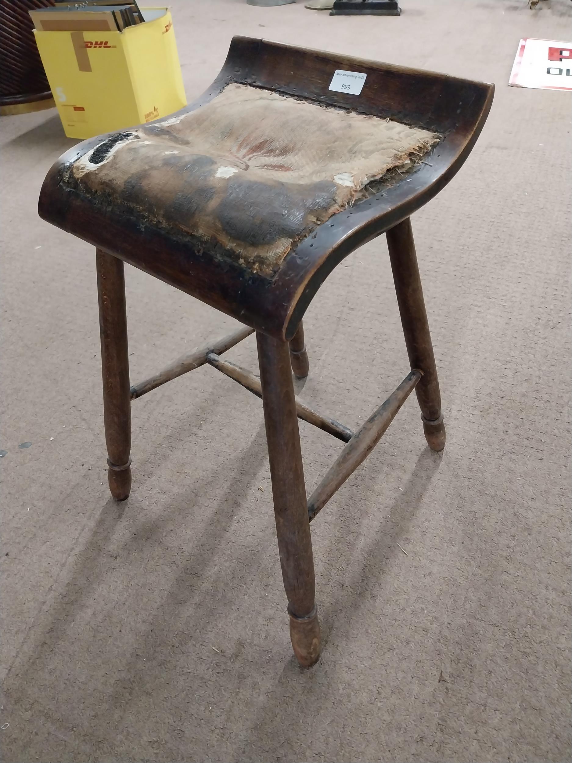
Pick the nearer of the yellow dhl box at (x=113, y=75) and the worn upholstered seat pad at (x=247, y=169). the worn upholstered seat pad
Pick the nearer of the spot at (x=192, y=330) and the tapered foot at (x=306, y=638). the tapered foot at (x=306, y=638)
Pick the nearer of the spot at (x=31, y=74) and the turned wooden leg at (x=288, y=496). the turned wooden leg at (x=288, y=496)
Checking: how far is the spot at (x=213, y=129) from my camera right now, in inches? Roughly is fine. 36 in
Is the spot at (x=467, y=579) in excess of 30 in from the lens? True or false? true
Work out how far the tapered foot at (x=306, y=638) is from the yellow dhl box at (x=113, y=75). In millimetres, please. 1463 mm
